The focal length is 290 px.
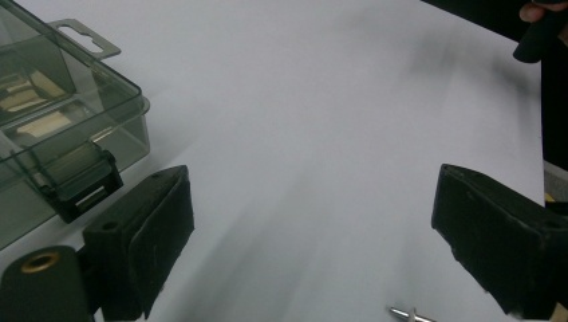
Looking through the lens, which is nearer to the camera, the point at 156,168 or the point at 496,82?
the point at 156,168

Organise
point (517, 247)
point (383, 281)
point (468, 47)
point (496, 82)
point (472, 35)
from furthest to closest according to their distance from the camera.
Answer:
point (472, 35) > point (468, 47) > point (496, 82) > point (383, 281) > point (517, 247)

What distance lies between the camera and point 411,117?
22.9 centimetres

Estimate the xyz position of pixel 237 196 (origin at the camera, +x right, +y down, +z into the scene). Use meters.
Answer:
(-0.024, 0.018, 0.152)

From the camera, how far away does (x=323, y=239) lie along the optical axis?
0.481 ft

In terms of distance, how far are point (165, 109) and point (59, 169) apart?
3.19 inches

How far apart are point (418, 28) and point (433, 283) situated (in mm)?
305

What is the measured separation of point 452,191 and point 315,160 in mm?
100

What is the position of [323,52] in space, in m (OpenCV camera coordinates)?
(0.035, -0.098, 0.263)

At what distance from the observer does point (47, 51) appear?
0.142 metres

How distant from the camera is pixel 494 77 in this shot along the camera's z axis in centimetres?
30.5

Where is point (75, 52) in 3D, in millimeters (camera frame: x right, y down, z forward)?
(-103, -53, 142)

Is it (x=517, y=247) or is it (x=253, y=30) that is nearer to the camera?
(x=517, y=247)

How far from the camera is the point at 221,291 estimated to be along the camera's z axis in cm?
12.1

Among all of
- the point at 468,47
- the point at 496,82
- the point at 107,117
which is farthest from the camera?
the point at 468,47

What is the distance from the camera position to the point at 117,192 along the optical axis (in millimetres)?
136

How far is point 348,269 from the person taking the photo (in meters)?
0.140

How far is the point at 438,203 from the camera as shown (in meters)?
0.090

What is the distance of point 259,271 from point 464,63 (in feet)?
1.022

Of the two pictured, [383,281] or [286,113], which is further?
[286,113]

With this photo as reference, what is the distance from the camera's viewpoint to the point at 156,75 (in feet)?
0.646

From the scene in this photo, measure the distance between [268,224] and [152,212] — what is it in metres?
0.082

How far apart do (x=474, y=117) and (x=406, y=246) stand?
0.159m
